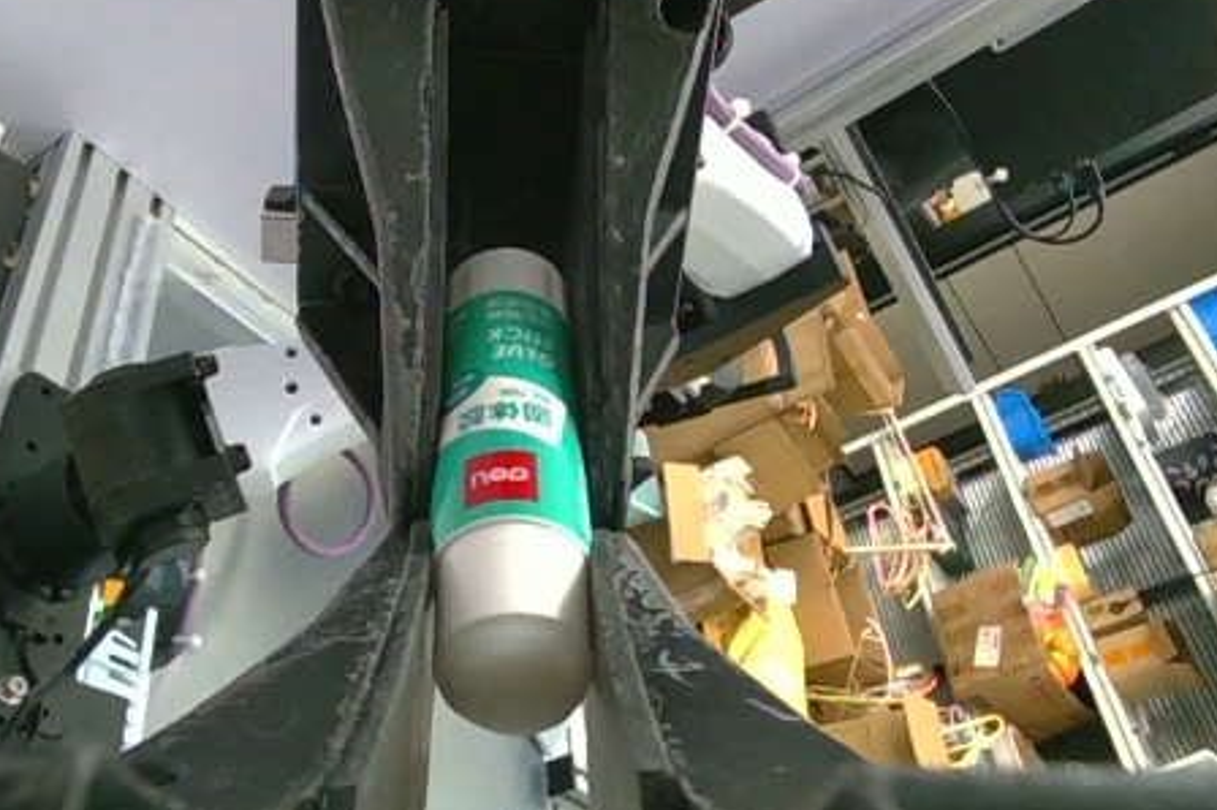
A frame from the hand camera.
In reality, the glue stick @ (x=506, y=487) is 2 cm wide.
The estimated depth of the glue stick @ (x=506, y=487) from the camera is 14 cm.
